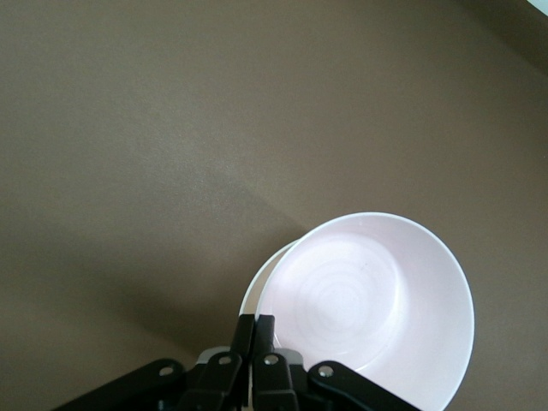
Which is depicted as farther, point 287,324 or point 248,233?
point 248,233

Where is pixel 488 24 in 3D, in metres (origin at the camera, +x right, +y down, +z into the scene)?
(0.189, -0.165, 0.294)

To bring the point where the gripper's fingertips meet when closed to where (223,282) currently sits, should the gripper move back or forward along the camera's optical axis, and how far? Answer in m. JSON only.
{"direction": "forward", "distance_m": 0.070}

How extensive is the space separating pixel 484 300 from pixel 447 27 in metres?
0.237

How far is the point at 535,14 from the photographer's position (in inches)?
12.05

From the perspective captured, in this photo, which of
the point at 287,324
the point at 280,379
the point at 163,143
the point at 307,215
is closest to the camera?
the point at 280,379

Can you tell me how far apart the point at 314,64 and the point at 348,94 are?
35 mm

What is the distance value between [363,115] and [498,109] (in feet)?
0.438

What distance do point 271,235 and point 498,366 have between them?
0.231 m

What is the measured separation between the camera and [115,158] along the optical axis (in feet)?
0.726

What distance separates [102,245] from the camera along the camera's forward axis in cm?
21.8

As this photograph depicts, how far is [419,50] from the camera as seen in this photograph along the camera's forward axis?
0.908ft

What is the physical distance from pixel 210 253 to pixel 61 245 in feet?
0.312

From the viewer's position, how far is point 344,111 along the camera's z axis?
0.260 m

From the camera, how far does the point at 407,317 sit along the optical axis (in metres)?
0.199

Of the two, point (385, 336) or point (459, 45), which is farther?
point (459, 45)

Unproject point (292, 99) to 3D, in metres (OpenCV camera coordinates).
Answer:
(0.012, -0.083, 0.250)

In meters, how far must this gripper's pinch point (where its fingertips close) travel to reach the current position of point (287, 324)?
0.040

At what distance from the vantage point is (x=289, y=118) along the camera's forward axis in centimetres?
25.0

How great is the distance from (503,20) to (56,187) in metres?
0.391

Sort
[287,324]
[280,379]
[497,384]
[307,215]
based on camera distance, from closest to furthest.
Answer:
[280,379]
[287,324]
[307,215]
[497,384]

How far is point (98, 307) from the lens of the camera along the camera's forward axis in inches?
8.50

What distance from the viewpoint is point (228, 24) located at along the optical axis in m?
0.241

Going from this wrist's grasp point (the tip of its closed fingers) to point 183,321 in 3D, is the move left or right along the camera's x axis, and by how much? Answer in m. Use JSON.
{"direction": "left", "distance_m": 0.054}

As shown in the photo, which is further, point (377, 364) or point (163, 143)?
point (163, 143)

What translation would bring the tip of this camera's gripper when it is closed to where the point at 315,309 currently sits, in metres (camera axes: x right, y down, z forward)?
(0.034, -0.001, 0.039)

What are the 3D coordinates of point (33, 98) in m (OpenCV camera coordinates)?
(-0.157, -0.071, 0.212)
